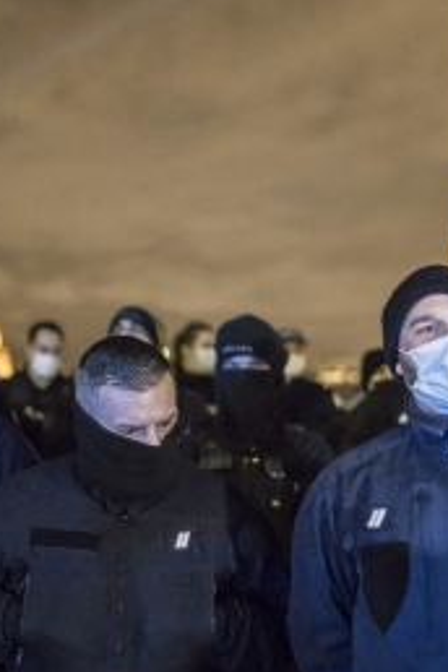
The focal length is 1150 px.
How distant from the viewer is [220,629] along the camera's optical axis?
340cm

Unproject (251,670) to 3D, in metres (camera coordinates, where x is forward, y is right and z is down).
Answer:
(3.48, 0.09, 1.01)

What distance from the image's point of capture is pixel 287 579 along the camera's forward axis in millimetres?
3647

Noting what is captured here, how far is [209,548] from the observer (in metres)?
3.46

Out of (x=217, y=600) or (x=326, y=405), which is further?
(x=326, y=405)

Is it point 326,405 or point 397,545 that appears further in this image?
point 326,405

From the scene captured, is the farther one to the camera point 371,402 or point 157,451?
point 371,402

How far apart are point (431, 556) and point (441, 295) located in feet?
2.47

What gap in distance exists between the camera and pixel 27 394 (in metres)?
8.82

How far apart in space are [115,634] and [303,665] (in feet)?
1.77

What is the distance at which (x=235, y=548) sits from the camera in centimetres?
354

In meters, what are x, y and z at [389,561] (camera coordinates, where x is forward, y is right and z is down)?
(2.93, 0.43, 0.58)

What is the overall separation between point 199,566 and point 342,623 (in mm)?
490

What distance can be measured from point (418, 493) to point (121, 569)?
3.02ft

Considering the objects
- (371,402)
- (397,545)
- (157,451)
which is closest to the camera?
(397,545)

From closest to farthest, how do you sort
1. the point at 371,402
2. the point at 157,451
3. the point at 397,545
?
the point at 397,545 < the point at 157,451 < the point at 371,402

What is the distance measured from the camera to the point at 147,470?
3446 mm

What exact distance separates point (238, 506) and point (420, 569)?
87 centimetres

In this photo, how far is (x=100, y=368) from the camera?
3.51 meters

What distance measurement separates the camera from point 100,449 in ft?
11.3

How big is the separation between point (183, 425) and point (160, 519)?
230 centimetres

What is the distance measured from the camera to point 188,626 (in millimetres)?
3362

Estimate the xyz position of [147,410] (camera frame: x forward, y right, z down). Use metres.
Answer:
(3.48, -0.23, 0.22)
